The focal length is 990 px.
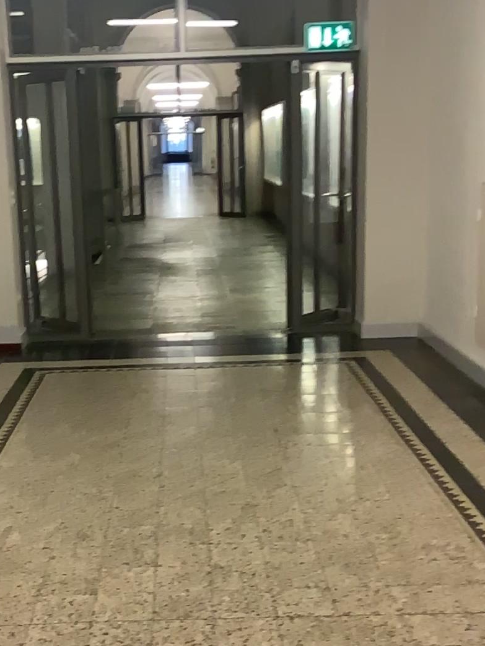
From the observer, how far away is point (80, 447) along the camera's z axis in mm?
4912

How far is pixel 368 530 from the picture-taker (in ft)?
12.6

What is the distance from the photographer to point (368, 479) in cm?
441

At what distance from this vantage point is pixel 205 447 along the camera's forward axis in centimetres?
490

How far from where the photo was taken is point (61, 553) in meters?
3.67

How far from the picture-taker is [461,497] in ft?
13.7

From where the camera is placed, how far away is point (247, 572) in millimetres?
3505
